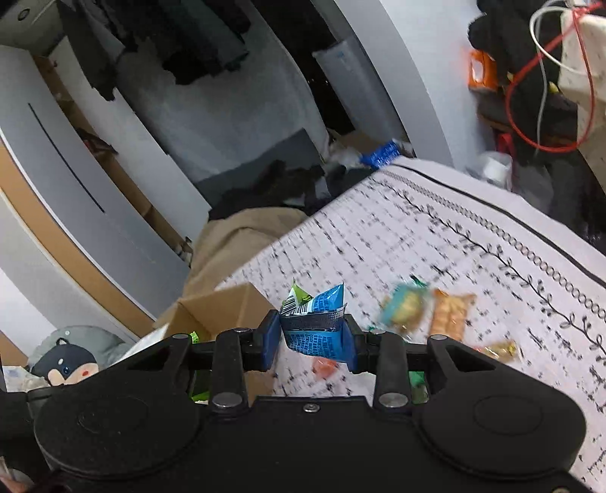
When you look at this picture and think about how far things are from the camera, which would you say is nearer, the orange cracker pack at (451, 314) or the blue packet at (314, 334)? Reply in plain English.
Looks like the blue packet.
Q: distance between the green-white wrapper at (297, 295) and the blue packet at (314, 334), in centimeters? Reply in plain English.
~2.5 centimetres
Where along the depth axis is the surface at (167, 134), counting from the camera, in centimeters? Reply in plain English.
Around 165.0 centimetres.
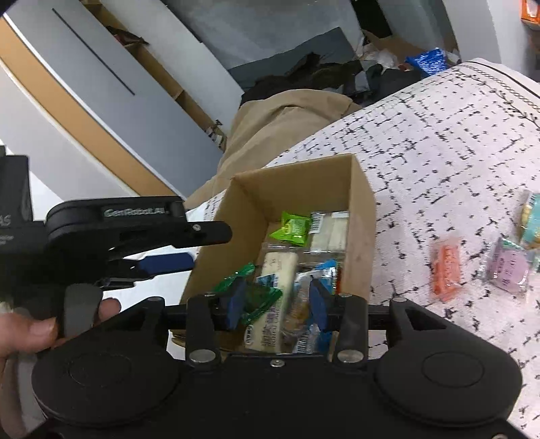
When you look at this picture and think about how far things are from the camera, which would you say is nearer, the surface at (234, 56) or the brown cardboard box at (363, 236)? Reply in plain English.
Looks like the brown cardboard box at (363, 236).
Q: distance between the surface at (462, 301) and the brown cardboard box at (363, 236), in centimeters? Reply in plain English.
~11.5 centimetres
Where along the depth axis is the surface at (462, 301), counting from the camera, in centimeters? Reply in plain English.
Around 17.2 centimetres.
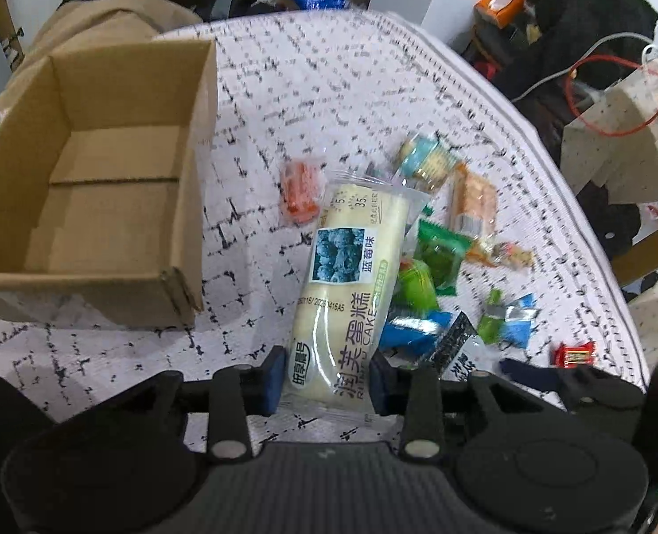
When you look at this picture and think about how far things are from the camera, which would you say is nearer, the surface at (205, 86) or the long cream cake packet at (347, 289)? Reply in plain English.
Looks like the long cream cake packet at (347, 289).
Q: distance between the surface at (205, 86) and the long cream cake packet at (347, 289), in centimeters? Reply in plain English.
~15.5 centimetres
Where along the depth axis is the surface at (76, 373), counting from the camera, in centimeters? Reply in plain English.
Around 16.9 centimetres.
